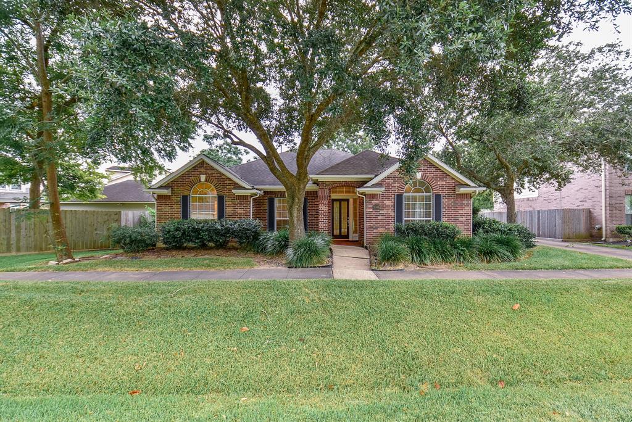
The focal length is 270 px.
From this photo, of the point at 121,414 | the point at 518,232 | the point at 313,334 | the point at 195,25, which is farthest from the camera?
the point at 518,232

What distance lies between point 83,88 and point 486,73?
10.5 metres

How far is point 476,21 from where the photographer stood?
4.77 meters

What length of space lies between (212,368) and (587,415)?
14.5ft

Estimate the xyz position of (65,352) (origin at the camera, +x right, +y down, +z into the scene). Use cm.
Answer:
(-372, 210, 394)

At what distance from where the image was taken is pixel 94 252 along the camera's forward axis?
11508 mm

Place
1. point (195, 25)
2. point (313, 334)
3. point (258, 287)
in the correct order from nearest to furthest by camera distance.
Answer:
point (313, 334), point (258, 287), point (195, 25)

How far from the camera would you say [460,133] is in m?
12.5

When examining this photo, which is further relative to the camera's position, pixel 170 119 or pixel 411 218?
pixel 411 218

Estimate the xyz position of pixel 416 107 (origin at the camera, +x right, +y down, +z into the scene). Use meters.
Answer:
(3.23, -3.31, 8.48)

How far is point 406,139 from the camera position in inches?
345

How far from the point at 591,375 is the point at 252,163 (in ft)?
49.4

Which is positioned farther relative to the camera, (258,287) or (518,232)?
(518,232)

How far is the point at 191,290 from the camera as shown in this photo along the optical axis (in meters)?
5.66

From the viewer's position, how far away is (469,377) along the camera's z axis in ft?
11.6

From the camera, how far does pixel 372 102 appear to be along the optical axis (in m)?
7.66

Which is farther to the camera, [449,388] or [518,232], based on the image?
[518,232]

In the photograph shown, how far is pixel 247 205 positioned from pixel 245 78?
19.7ft

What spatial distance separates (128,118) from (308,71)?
426 centimetres

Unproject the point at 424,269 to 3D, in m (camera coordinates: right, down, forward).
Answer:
(3.16, 1.69, 7.69)

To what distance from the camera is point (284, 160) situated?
51.1ft

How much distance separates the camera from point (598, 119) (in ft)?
35.9

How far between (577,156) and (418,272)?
36.6ft
